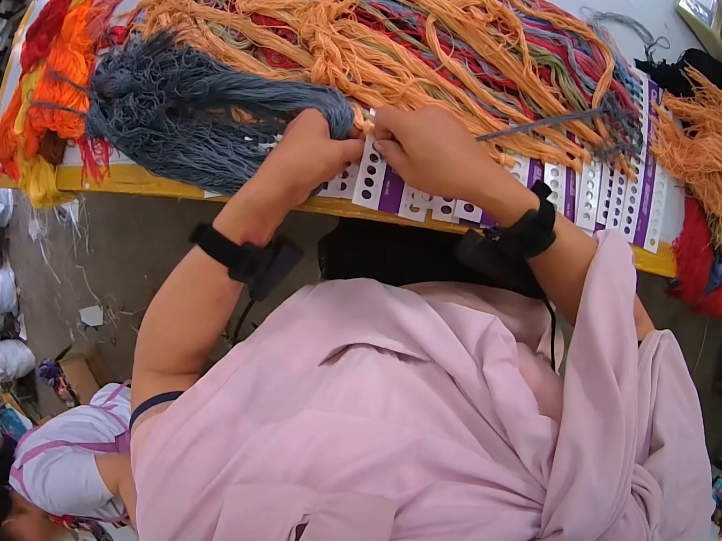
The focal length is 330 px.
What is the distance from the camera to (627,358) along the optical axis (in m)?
0.141

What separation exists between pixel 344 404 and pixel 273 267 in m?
0.169

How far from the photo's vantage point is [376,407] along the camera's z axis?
0.652ft

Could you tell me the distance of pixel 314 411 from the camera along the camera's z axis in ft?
0.673

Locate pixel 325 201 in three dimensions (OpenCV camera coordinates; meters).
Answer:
(-0.039, -0.077, 0.363)

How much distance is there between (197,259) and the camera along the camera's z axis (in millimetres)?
263

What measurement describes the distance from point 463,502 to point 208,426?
189 mm

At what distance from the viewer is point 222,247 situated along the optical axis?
0.268 m

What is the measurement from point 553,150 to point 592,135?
0.199 ft

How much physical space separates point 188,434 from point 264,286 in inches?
6.84

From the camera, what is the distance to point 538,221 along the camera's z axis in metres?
0.242

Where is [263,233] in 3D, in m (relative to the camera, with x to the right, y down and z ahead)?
(-0.086, -0.032, 0.282)

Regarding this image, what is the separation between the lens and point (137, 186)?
0.402 m

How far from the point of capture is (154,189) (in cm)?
39.6

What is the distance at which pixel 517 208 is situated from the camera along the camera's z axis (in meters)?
0.249

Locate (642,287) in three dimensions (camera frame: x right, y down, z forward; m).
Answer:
(0.412, 0.029, 0.350)
